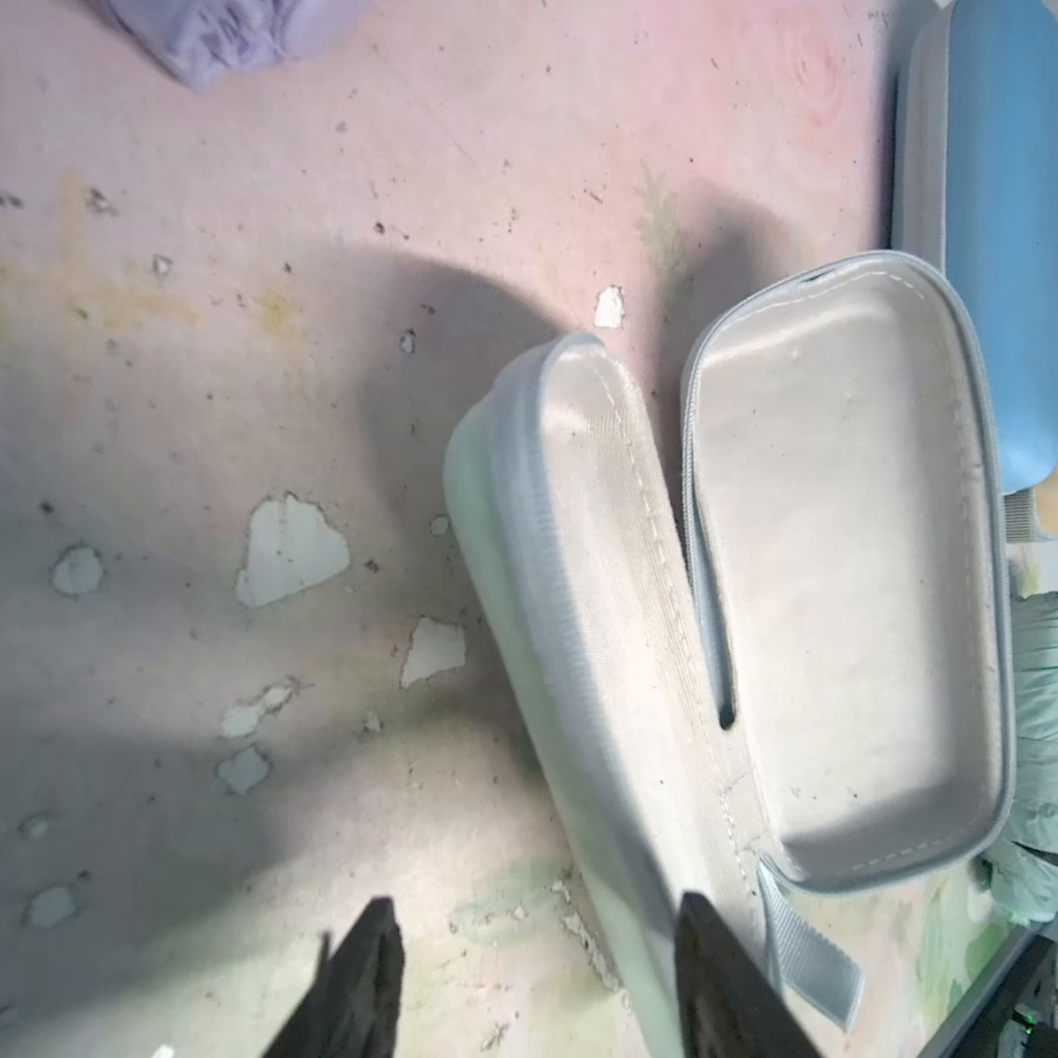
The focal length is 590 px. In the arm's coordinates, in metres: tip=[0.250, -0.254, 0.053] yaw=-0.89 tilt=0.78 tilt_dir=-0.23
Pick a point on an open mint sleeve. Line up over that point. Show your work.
Open mint sleeve: pixel (846, 587)
Spot straight below the gripper: (423, 819)
Error right in the image ≈ 0.107 m
Error up in the image ≈ 0.043 m
Image right, in the arm's axes = (cos(yaw), sin(yaw)) = (cos(-0.89), sin(-0.89)) = (0.629, -0.777)
Image up, in the arm's axes = (-sin(yaw), cos(yaw)) = (0.777, 0.629)
Move = error right × image right + error up × image up = 0.107 × (0.629, -0.777) + 0.043 × (0.777, 0.629) = (0.101, -0.056) m
New position = tip + move = (0.250, -0.254) + (0.101, -0.056) = (0.351, -0.310) m
Length of the move = √(0.101² + (-0.056)²) = 0.115 m
Already lined up (within 0.02 m)? 0.115 ≥ 0.02, so no
